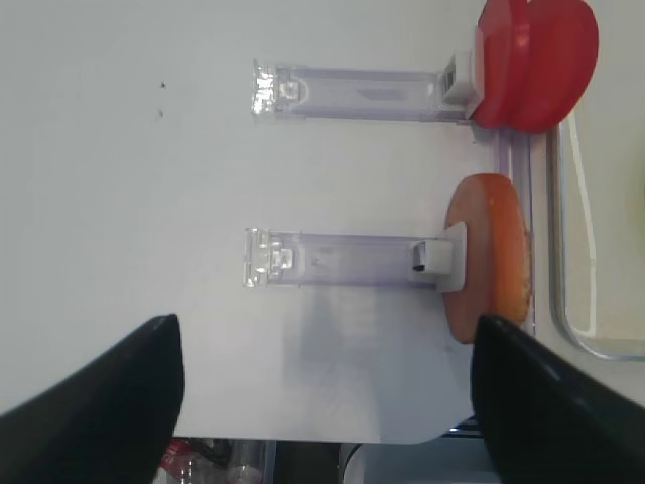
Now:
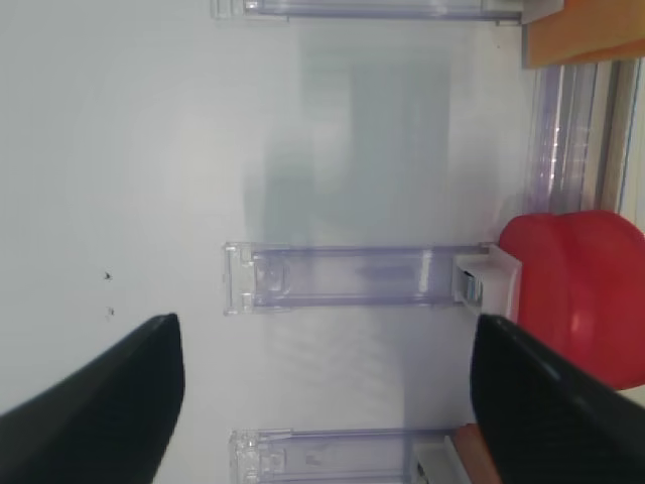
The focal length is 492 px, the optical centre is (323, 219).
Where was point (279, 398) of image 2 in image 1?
[291, 199]
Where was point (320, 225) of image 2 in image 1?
[331, 55]
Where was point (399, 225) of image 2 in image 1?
[392, 58]
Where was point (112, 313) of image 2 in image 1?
[161, 115]
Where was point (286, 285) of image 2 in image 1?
[302, 101]
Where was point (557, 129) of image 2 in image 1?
out of view
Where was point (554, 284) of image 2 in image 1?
[503, 19]
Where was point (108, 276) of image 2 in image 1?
[163, 85]
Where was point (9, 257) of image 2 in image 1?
[91, 66]
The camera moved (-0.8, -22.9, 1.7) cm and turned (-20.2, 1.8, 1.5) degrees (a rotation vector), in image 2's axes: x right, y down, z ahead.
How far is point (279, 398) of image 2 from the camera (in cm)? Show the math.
Match in image 1: (291, 199)
Lens distortion: small
Without the rotation = (291, 199) rotated by (20.2, -1.8, -1.5) degrees = (269, 16)
Shift in y = 16 - 398 = -382 px
Pixels from centre = 16 - 219 = -203 px
Depth = (focal length × move down - pixels from centre × move ahead) / shift = (492 × (-22.9) - (-203) × 1.7) / (-382) = (-11266.8 - (-345.1)) / (-382) = -10921.7 / (-382) = 28.6 cm
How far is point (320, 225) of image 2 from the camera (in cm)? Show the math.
Match in image 1: (331, 55)
Lens distortion: small
Without the rotation = (331, 55) rotated by (20.2, -1.8, -1.5) degrees = (308, -174)
Shift in y = -174 - 225 = -399 px
Pixels from centre = -174 - 219 = -393 px
Depth = (focal length × move down - pixels from centre × move ahead) / shift = (492 × (-22.9) - (-393) × 1.7) / (-399) = (-11266.8 - (-668.1)) / (-399) = -10598.7 / (-399) = 26.6 cm
